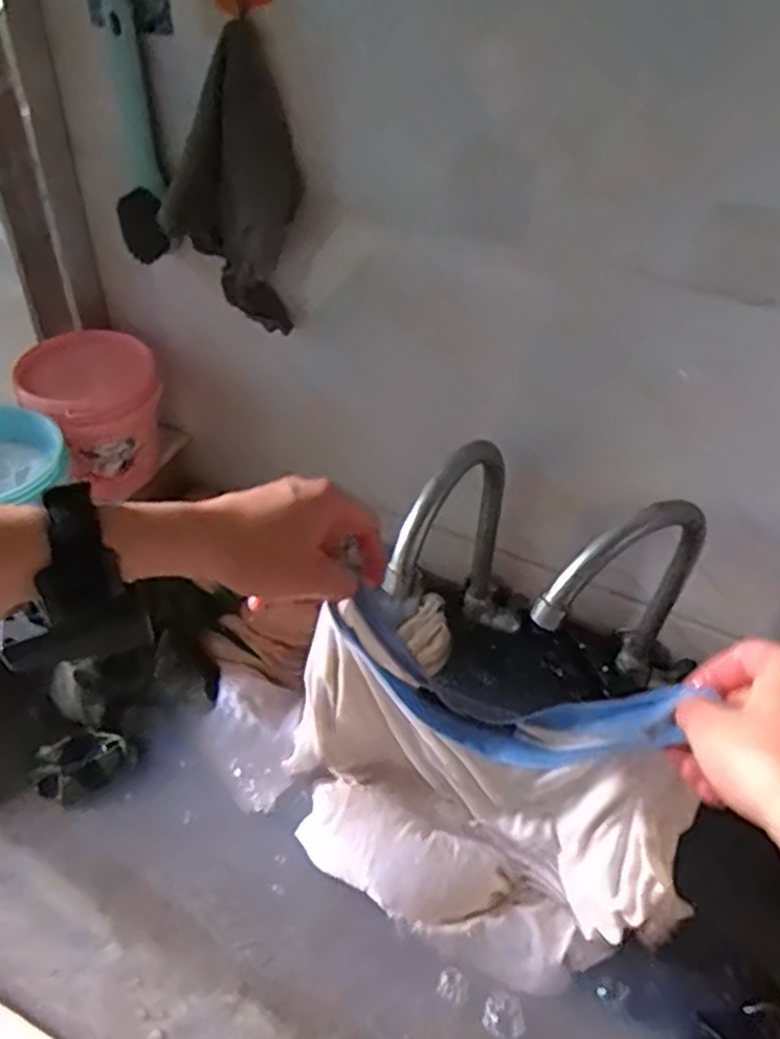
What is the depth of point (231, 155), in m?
0.55
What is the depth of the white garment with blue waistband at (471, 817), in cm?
49.8
